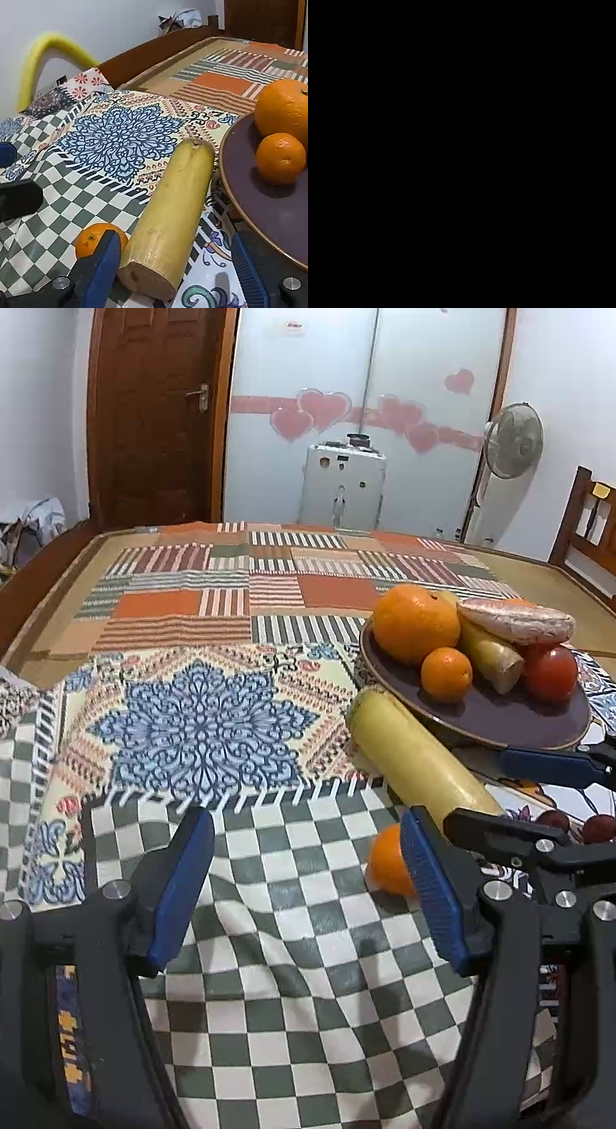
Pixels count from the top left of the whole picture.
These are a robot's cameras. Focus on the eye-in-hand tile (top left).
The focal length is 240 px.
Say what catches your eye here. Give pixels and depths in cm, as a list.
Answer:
- cut yellow stalk (169, 214): 13.0 cm

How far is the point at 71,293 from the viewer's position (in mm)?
70

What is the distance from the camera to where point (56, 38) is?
113.2 centimetres

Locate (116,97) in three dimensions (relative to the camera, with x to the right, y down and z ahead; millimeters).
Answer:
(-54, -82, 342)

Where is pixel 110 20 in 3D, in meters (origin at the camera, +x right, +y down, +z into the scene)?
(-0.297, -0.875, 1.402)

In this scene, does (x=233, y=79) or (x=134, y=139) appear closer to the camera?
(x=134, y=139)

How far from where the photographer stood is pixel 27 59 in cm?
106.8

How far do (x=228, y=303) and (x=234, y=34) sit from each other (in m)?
2.936

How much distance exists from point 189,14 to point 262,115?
1.857 m

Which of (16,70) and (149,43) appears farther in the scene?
(16,70)

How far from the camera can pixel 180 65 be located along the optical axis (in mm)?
914

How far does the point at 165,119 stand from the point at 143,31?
5.454ft

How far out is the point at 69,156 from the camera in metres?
0.241

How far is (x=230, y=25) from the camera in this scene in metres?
2.447

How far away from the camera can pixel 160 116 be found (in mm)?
285

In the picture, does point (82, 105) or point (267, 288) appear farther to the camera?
point (82, 105)

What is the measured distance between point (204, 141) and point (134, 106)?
0.161 meters

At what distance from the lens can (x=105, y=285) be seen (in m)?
0.088
